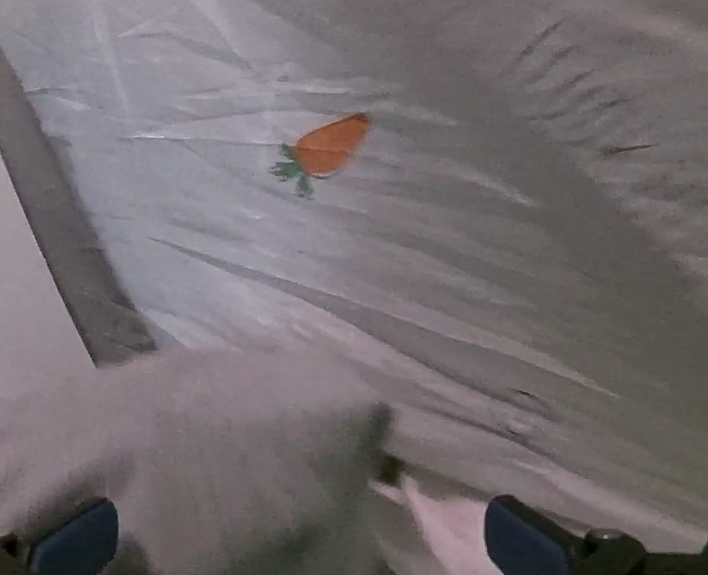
Please compare the point at <538, 417> and the point at <657, 316> and say which is nearer to the camera. Answer: The point at <657, 316>.
i need the depth for the point at <516, 349>
Measure in inches. Roughly is fine. Answer: 13 inches.
the camera and the point at <496, 368> more than 31 inches apart? Answer: No.
Which has the lower depth value, the point at <393, 148> or the point at <158, 22>? Answer: The point at <393, 148>.
how far away is the point at <588, 277> from the camera in this shot
Measure in inches. Roughly is fine. Answer: 11 inches.
What distance is there between the point at <657, 316> and the point at <516, 349>? Measure in inches. Roughly is fine. Answer: 4 inches.
